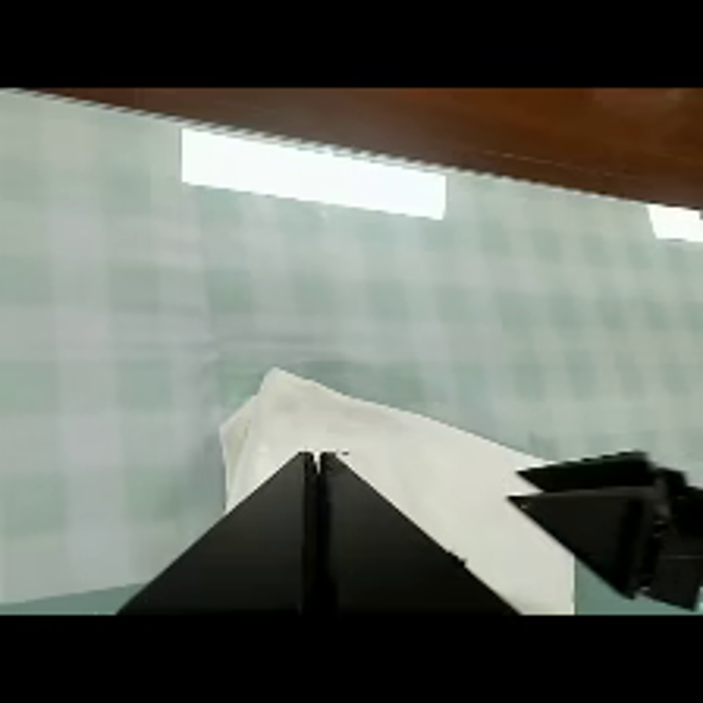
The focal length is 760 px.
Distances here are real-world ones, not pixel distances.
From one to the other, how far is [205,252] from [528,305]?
1.138 feet

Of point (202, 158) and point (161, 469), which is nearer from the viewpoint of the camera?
point (161, 469)

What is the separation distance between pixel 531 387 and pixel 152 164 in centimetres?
40.5

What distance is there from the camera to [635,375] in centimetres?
81.6

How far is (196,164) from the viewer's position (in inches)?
24.24

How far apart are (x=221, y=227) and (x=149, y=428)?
180mm

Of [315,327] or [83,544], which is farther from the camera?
[315,327]

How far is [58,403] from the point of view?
0.501 meters

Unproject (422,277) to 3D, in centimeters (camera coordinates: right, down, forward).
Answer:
(8.8, -8.0, 70.3)

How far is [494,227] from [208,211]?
31.7 cm

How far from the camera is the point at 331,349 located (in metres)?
0.626

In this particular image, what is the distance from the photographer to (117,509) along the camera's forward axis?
49.8 centimetres

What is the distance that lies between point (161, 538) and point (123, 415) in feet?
0.287

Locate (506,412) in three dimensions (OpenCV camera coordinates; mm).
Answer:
(167, 46, 705)

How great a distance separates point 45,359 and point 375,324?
0.910 ft

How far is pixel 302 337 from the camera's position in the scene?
24.22 inches

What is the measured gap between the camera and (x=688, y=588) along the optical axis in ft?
1.262

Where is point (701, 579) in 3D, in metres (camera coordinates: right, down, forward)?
(0.191, 0.110, 0.386)

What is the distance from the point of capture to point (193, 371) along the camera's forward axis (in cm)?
55.7

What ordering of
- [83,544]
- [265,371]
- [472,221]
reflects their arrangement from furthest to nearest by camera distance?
[472,221] → [265,371] → [83,544]

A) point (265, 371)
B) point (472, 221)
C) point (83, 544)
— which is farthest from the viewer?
point (472, 221)

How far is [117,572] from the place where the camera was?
0.486 metres

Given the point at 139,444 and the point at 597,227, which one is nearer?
the point at 139,444
